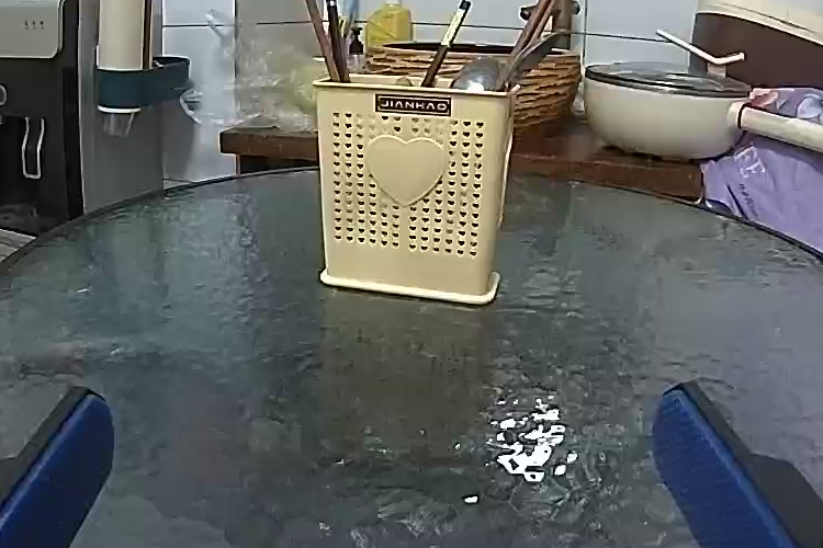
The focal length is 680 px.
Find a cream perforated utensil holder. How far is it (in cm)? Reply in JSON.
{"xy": [415, 161], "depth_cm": 47.2}
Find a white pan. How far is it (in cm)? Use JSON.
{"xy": [658, 112], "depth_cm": 94.0}
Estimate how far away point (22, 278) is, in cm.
50.4
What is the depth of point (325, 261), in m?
0.569
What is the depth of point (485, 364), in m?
0.406
